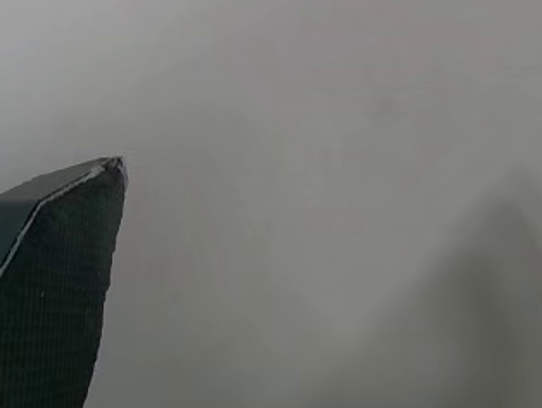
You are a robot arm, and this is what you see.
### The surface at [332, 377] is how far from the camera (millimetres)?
108 millimetres

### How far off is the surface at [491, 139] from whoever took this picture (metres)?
0.121 metres

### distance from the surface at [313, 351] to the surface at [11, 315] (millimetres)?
54 millimetres

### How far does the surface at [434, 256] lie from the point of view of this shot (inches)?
4.5 inches

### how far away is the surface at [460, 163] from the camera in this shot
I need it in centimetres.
12.0 centimetres

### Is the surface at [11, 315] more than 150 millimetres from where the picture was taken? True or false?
false

